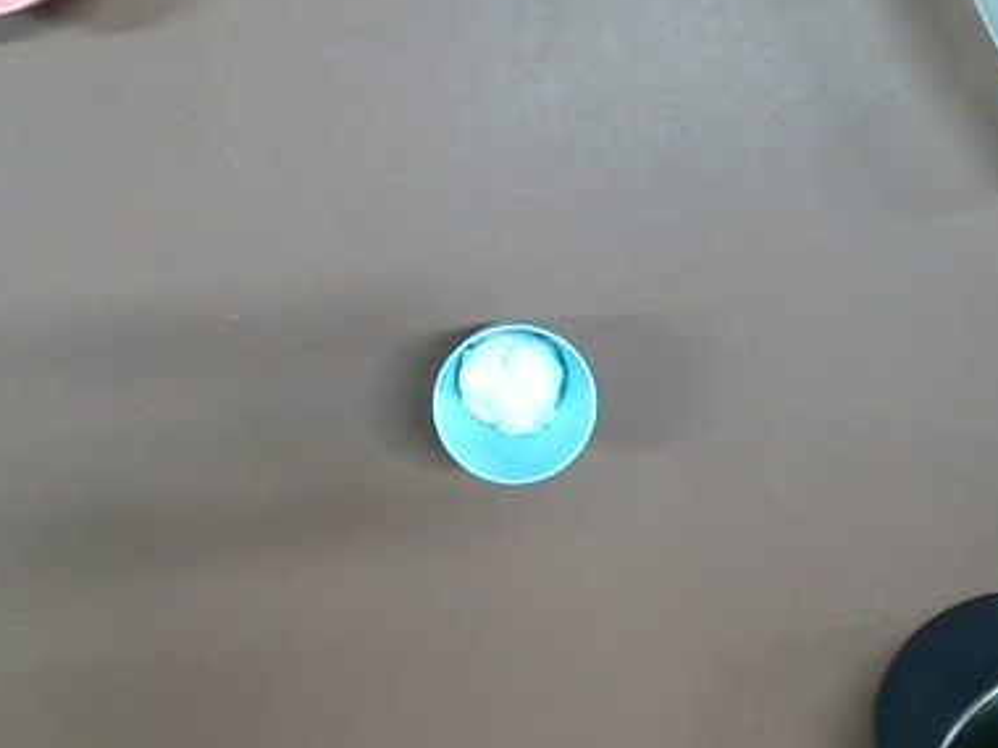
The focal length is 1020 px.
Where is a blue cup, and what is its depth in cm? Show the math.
Pixel: (500, 457)
Edge pixels: (434, 404), (597, 404)
Size in pixels = 597 - 434 = 163 px
Real size ≈ 8.5 cm
Distance = focal length · real size / size in pixels = 1020 · 8.5 / 163 = 53.2 cm
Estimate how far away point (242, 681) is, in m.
0.60
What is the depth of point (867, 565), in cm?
58.5
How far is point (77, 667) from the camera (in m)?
0.60
